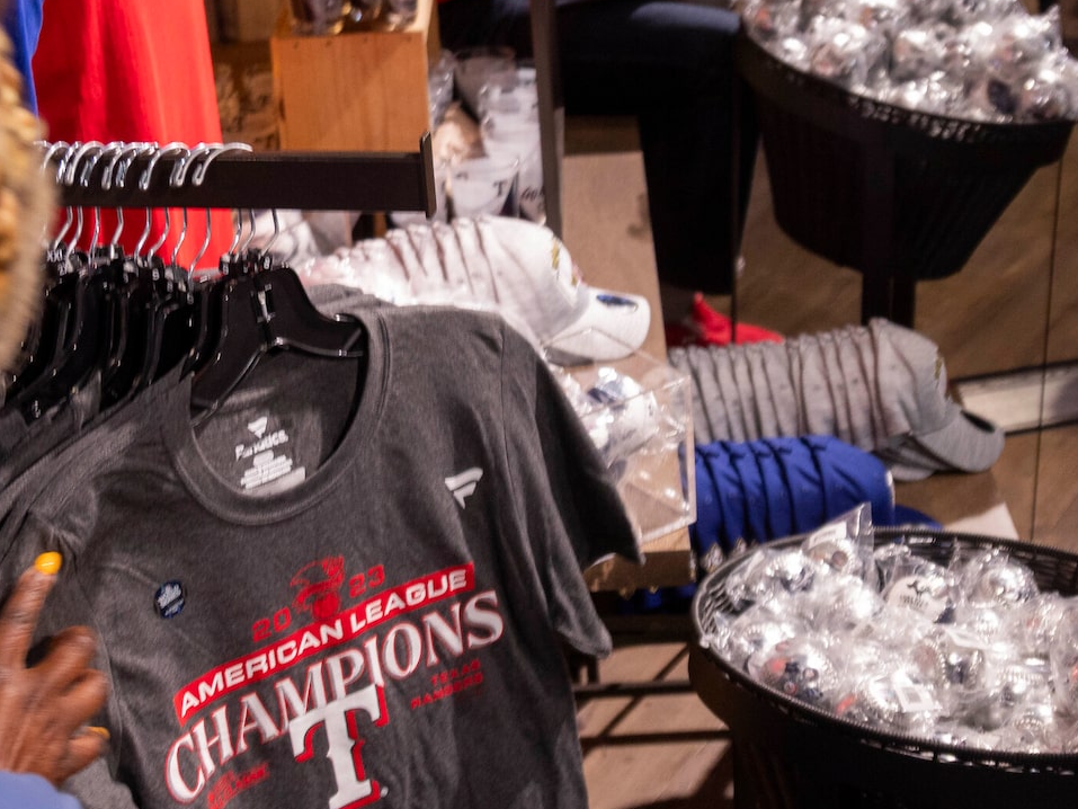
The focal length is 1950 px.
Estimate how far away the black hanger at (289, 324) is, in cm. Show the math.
Edges: (201, 350), (366, 350)
True size ≈ 13.5 cm
Size in the image = 366 - 201 = 165 px
Distance from the camera = focal length * true size / size in the image = 1950 * 13.5 / 165 = 159.5 cm
